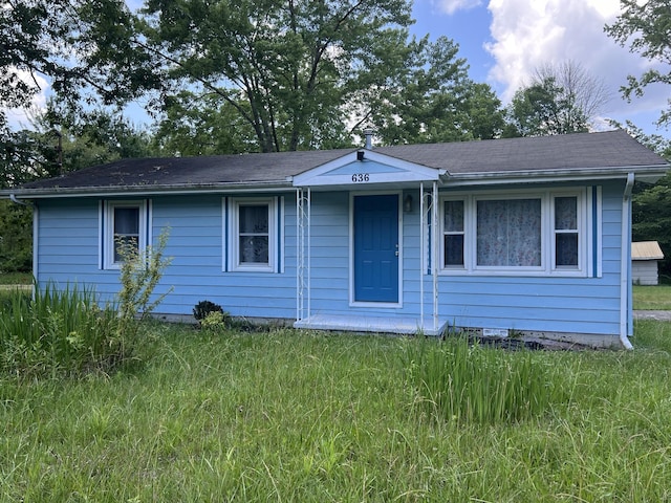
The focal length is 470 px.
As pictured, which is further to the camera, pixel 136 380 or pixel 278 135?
pixel 278 135

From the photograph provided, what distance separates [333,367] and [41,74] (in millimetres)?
13293

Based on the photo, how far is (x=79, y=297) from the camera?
5145mm

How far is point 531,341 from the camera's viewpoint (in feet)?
23.1

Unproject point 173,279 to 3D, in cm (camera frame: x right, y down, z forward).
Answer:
(-318, 55, 921)

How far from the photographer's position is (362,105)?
23656mm

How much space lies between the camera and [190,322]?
9.02 meters

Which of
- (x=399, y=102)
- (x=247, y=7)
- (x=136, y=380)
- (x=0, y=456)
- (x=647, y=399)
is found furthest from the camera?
(x=399, y=102)

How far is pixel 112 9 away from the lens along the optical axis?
12.6 m

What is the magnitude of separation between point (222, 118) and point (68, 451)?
68.9 ft

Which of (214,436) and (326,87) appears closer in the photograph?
(214,436)

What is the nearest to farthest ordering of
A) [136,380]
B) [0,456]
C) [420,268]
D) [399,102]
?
[0,456]
[136,380]
[420,268]
[399,102]

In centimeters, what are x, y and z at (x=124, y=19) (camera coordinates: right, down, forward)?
(-594, -653, 1320)

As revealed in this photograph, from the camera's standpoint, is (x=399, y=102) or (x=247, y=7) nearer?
(x=247, y=7)

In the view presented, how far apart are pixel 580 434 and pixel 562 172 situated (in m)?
4.45

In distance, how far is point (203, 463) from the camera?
9.29ft

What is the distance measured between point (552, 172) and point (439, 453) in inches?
198

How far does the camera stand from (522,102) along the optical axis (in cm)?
2875

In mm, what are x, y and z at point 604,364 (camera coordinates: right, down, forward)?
(2929, 1227, 5109)

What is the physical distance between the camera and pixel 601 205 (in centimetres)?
682

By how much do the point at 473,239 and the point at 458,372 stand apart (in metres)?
4.36

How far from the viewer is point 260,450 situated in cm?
300

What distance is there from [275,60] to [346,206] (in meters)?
14.6
